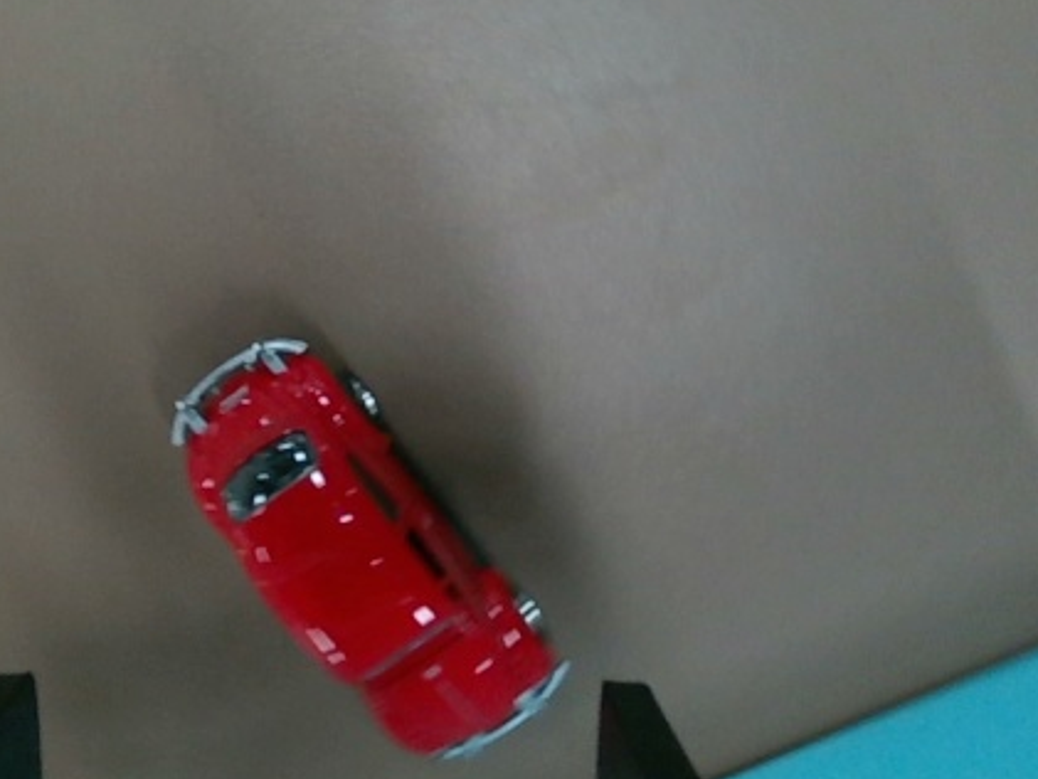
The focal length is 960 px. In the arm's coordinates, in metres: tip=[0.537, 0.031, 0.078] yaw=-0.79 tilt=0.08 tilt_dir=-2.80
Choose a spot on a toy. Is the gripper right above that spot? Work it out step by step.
Toy: pixel (358, 550)
Spot straight below the gripper: (347, 586)
Offset right in the image ≈ 0.003 m
Offset up in the image ≈ 0.008 m
Image right, in the arm's axes = (cos(yaw), sin(yaw)) = (cos(-0.79), sin(-0.79)) = (0.704, -0.710)
Image up, in the arm's axes = (-sin(yaw), cos(yaw)) = (0.710, 0.704)
Move = offset right × image right + offset up × image up = 0.003 × (0.704, -0.710) + 0.008 × (0.710, 0.704) = (0.008, 0.004) m
Target = tip + move = (0.537, 0.031) + (0.008, 0.004) = (0.545, 0.035) m
Distance to move = √(0.008² + 0.004²) = 0.009 m
Lined up (within 0.02 m)? 0.009 < 0.02, so yes
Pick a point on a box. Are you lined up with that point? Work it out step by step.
Box: pixel (1026, 750)
Spot straight below the gripper: (347, 586)
Offset right in the image ≈ 0.176 m
Offset up in the image ≈ -0.059 m
Image right, in the arm's axes = (cos(yaw), sin(yaw)) = (cos(-0.79), sin(-0.79)) = (0.704, -0.710)
Image up, in the arm's axes = (-sin(yaw), cos(yaw)) = (0.710, 0.704)
Move = offset right × image right + offset up × image up = 0.176 × (0.704, -0.710) + (-0.059) × (0.710, 0.704) = (0.082, -0.166) m
Target = tip + move = (0.537, 0.031) + (0.082, -0.166) = (0.619, -0.135) m
Distance to move = √(0.082² + (-0.166)²) = 0.185 m
Lined up (within 0.02 m)? 0.185 ≥ 0.02, so no
